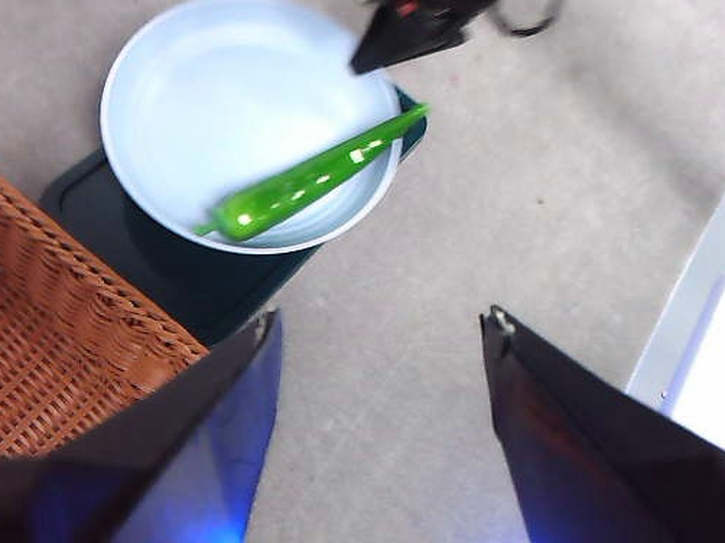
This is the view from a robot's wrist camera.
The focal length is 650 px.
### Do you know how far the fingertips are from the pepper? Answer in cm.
34.2cm

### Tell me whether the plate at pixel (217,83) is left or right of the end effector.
left

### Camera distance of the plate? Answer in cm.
51.5cm

